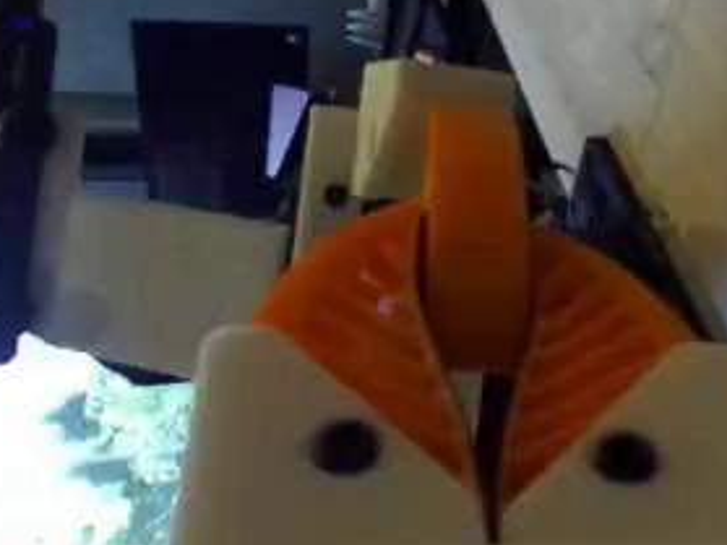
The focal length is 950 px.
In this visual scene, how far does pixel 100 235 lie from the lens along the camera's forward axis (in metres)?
0.352

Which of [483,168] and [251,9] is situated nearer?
[483,168]

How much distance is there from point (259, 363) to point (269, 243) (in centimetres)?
17.7

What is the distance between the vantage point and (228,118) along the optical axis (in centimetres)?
205.3

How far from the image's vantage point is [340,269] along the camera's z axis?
0.176 meters

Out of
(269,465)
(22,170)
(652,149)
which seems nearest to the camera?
(269,465)

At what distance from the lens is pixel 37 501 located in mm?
3341

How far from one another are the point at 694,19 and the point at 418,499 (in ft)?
1.179

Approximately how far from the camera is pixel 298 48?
2.026 metres

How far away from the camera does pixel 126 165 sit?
3.524 metres

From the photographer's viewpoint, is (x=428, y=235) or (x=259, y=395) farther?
(x=428, y=235)

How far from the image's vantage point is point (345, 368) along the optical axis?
6.37 inches

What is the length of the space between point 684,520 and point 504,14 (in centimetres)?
68.7

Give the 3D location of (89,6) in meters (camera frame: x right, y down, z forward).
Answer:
(-0.948, -0.933, 3.393)

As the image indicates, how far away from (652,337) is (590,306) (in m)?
0.013

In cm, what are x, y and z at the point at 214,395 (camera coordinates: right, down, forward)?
(-2.2, 1.9, 15.2)

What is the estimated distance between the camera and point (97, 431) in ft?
11.272

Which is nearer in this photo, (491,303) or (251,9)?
(491,303)

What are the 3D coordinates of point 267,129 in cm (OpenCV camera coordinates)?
(-20.3, -30.9, 206.1)

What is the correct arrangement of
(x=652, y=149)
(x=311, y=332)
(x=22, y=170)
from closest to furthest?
(x=311, y=332) → (x=22, y=170) → (x=652, y=149)

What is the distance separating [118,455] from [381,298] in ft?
11.191

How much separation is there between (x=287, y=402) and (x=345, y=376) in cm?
1.2

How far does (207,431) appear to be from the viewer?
0.146 metres
